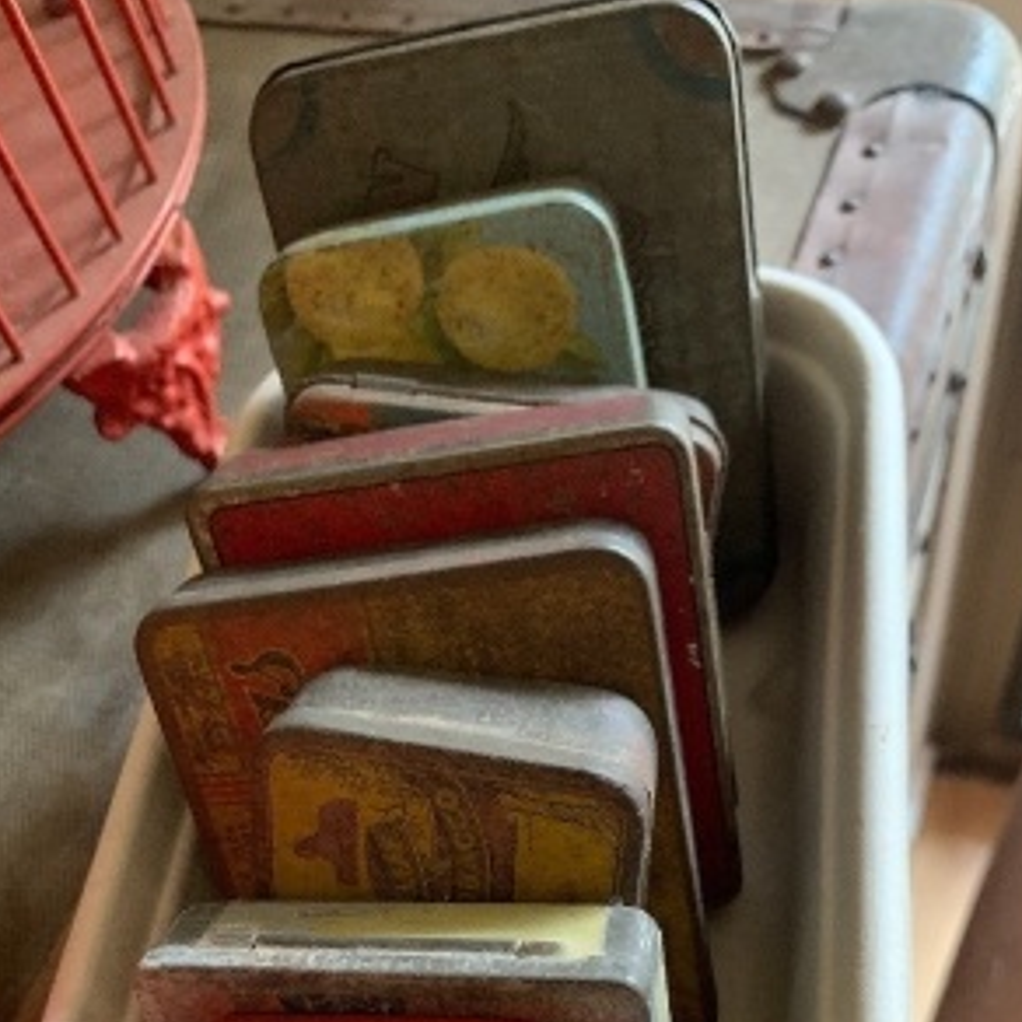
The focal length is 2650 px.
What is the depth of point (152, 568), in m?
0.903
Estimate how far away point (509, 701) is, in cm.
68.7
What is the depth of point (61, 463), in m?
0.948
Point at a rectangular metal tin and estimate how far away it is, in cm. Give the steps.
Location: (551, 134)
Edges: (376, 43), (761, 330)
Size in pixels = sqrt((761 - 376)^2 + (330 - 43)^2) = 480 px
True size ≈ 14.0 cm
Distance = focal length * true size / size in pixels = 2650 * 14.0 / 480 = 77.3 cm
